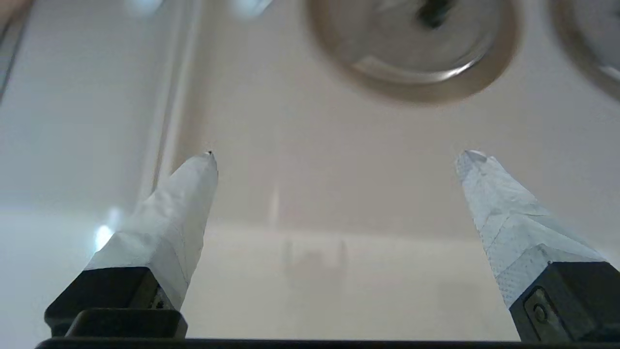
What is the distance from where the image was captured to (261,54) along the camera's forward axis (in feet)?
1.410

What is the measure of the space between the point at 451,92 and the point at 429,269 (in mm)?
230

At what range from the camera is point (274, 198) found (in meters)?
0.380

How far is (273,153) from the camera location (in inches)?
15.51

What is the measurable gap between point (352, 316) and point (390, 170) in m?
0.175

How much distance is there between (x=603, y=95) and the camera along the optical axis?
416 mm

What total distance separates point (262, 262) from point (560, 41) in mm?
507

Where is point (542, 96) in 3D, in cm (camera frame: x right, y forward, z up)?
(31.0, 41.6, 11.0)

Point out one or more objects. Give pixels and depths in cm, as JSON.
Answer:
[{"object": "collar", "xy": [421, 72], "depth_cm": 41.7}, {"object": "lid", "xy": [388, 43], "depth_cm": 42.4}]

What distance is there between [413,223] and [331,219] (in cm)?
9.7

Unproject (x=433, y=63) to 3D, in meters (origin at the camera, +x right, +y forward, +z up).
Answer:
(0.165, 0.419, 0.155)

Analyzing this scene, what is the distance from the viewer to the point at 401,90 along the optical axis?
0.416 meters

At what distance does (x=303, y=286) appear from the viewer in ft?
1.163

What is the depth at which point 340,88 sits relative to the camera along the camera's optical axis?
0.418m

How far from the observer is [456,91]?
41.4 centimetres
